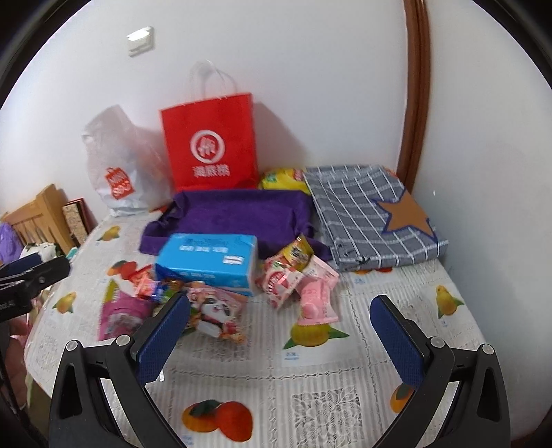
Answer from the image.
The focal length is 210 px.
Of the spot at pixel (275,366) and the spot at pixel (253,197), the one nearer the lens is the spot at pixel (275,366).
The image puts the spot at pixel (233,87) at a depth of 45.7 cm.
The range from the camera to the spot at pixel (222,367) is 21.4 cm.
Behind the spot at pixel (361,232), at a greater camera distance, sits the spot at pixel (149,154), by 8.4 cm.
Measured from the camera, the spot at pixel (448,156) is 39.6 cm away.
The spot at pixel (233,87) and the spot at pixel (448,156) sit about 59.5 cm from each other.
